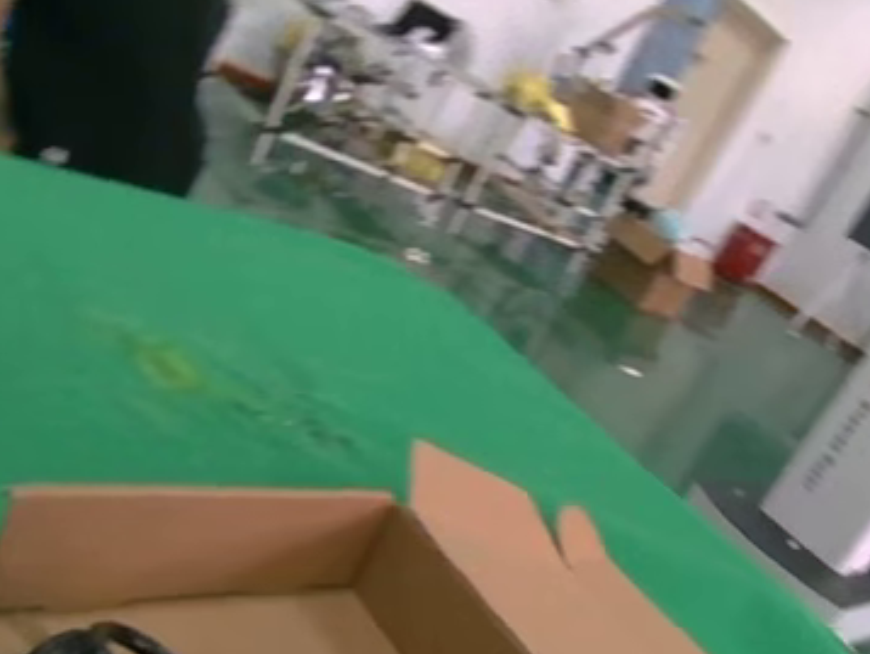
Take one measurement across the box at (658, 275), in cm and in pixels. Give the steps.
Physical size: about 57.7 cm
Edge pixels: (610, 244), (691, 297)
Apparent size = sqrt((691 - 610)^2 + (297 - 244)^2) = 97 px
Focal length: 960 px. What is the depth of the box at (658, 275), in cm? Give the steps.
Distance = focal length * physical size / apparent size = 960 * 57.7 / 97 = 571.1 cm
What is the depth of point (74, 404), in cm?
47.5
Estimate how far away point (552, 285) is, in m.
4.873
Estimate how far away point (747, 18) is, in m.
6.343
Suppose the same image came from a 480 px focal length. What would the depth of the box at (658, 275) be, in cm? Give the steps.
Distance = focal length * physical size / apparent size = 480 * 57.7 / 97 = 285.5 cm
